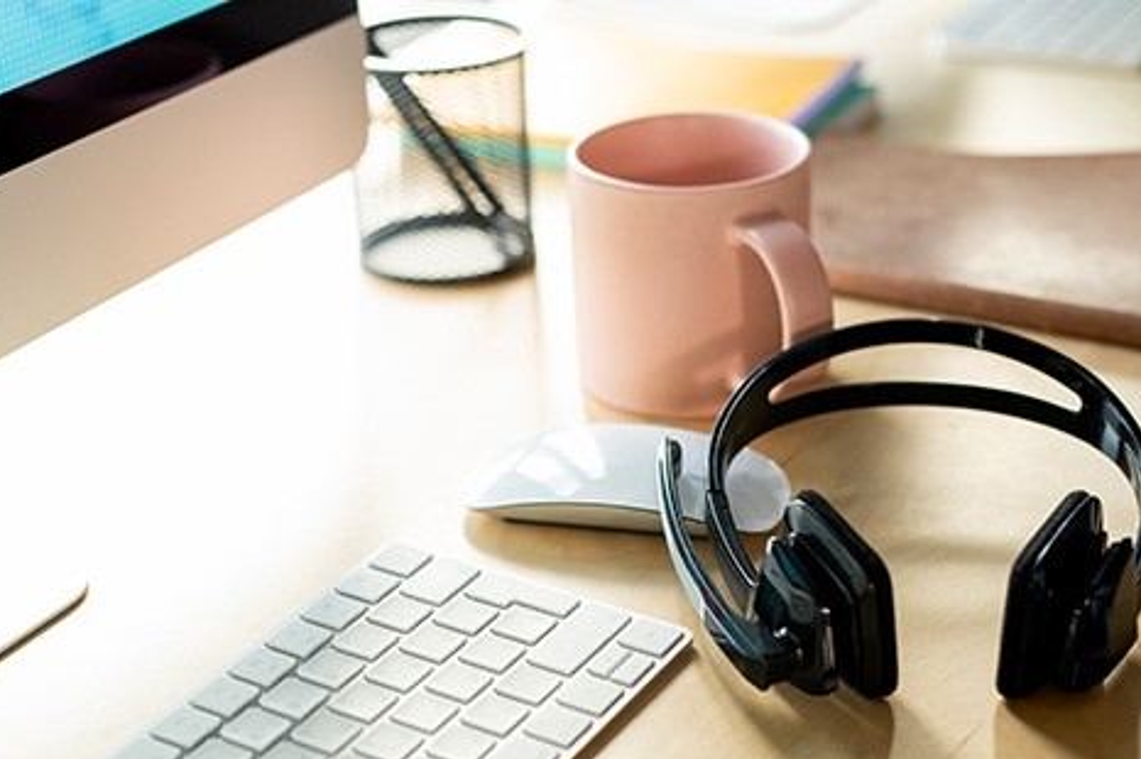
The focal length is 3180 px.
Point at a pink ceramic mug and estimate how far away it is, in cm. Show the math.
Location: (689, 258)
Opposite edges: (662, 415), (716, 113)
Apparent size = sqrt((716 - 662)^2 + (415 - 113)^2) = 307 px
Physical size: about 10.5 cm
Depth = focal length * physical size / apparent size = 3180 * 10.5 / 307 = 108.8 cm
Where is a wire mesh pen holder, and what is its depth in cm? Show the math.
Location: (444, 150)
Opposite edges: (444, 282), (446, 18)
Apparent size = sqrt((446 - 444)^2 + (282 - 18)^2) = 264 px
Physical size: about 10.2 cm
Depth = focal length * physical size / apparent size = 3180 * 10.2 / 264 = 122.9 cm
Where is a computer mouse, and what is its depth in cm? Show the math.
Location: (620, 481)
Opposite edges: (476, 476), (789, 483)
Apparent size = sqrt((789 - 476)^2 + (483 - 476)^2) = 313 px
Physical size: about 10.2 cm
Depth = focal length * physical size / apparent size = 3180 * 10.2 / 313 = 103.6 cm
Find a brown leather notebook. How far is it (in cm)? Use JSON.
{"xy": [1049, 233], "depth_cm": 119.1}
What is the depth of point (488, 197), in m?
1.230
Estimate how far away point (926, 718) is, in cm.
93.5
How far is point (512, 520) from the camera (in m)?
1.039
